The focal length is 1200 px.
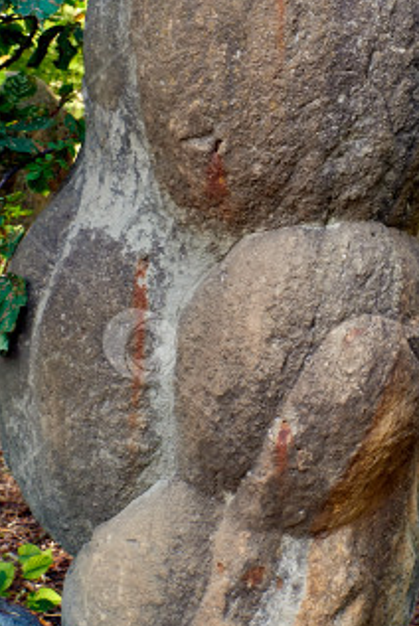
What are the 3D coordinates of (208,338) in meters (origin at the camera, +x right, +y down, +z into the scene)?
(0.00, 0.06, 3.00)

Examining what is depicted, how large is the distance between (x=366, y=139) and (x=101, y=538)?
1275mm

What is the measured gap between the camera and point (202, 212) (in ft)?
9.98

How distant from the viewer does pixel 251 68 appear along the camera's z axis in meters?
2.82

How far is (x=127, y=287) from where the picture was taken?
3.14 metres

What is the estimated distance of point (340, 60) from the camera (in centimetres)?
281

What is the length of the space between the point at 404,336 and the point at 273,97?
2.25ft

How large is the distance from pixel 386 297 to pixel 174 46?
0.81 metres

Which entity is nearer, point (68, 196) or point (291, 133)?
point (291, 133)

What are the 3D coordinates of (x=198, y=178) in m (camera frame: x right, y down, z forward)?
(-0.03, -0.34, 2.98)

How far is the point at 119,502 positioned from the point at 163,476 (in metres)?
0.15

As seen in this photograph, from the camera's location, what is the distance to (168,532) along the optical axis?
3.14m

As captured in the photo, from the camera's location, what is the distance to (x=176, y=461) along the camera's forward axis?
319 cm

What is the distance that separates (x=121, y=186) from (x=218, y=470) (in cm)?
79

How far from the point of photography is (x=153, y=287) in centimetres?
313

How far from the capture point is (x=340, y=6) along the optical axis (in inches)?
110

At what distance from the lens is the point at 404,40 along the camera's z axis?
2843mm

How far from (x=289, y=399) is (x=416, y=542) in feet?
2.62

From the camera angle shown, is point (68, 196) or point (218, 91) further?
point (68, 196)

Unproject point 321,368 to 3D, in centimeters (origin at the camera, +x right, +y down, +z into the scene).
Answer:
(27, 13, 291)
